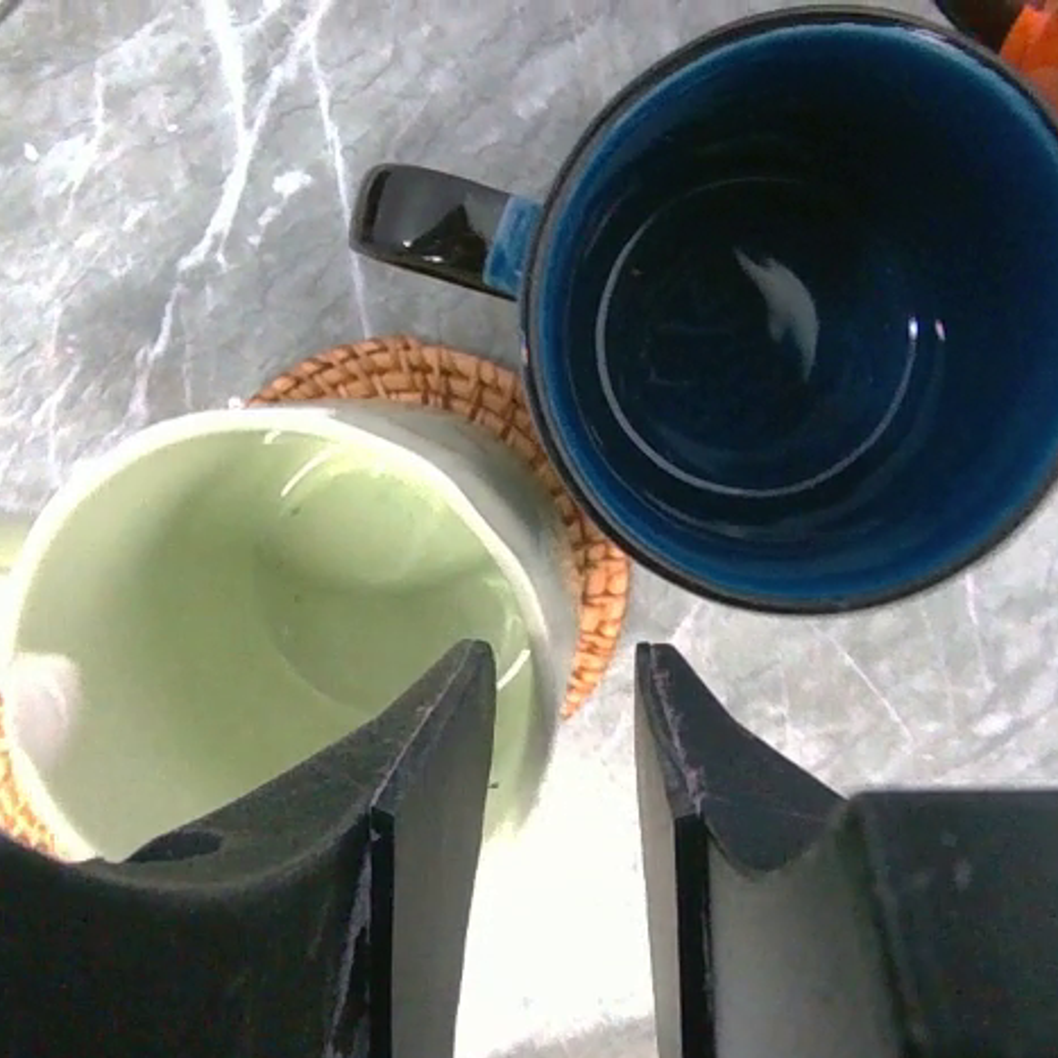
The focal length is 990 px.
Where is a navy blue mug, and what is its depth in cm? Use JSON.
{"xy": [800, 270], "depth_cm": 22.2}
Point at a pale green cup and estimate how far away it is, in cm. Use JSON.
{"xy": [254, 567], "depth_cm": 22.0}
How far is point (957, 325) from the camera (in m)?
0.206
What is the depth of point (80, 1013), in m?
0.040
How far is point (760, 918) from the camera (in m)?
0.044
